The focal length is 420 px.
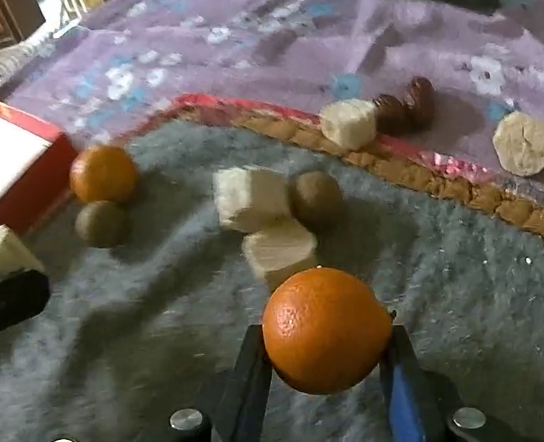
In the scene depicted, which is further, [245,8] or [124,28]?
[124,28]

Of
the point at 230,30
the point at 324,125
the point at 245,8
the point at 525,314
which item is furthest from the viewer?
the point at 245,8

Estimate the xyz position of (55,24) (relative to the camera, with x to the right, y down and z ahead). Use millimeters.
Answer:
(-1839, -1615, 2904)

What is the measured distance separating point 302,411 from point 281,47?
241 mm

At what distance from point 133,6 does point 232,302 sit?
1.386 ft

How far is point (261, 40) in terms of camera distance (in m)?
0.293

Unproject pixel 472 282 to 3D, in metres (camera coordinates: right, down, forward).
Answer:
(0.072, 0.022, 0.140)

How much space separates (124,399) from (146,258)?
64mm

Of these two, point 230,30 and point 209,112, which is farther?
point 230,30

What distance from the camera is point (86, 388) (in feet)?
0.487

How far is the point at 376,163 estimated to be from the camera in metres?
0.180

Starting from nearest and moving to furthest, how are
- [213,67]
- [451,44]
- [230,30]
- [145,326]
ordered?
1. [145,326]
2. [451,44]
3. [213,67]
4. [230,30]

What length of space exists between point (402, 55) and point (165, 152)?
0.510ft

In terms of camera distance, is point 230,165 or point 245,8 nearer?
point 230,165

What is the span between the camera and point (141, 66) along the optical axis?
316mm

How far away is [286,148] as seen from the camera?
201 millimetres

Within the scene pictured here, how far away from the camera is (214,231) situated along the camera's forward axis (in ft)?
0.589

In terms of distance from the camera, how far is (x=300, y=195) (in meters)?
0.159

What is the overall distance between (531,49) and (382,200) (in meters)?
0.161

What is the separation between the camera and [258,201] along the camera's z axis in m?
0.154

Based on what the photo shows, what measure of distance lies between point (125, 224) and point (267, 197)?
3.09 inches

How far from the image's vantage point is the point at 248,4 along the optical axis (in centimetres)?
35.2

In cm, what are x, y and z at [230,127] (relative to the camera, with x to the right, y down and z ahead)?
(-2.2, -4.9, 21.8)
